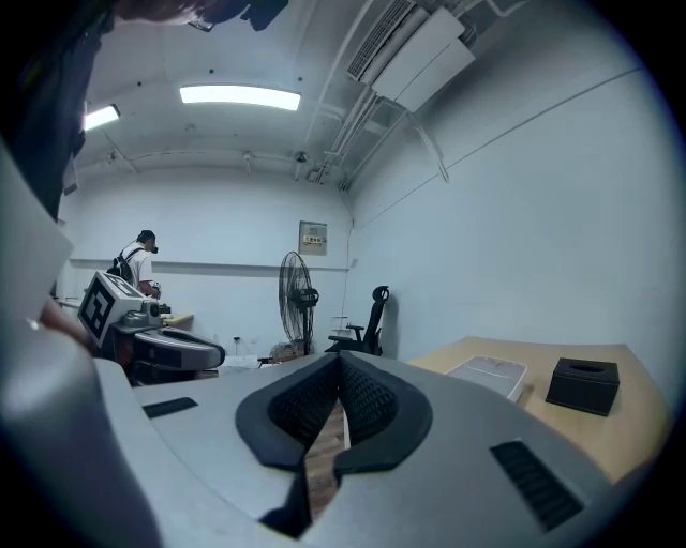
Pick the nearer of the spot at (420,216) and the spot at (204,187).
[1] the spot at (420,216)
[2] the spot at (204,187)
1
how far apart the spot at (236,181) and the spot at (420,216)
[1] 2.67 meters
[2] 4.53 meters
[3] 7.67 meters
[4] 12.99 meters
1
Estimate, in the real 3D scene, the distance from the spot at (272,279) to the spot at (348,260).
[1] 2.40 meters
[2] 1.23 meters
2
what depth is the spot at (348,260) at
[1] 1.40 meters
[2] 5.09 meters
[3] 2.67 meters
3
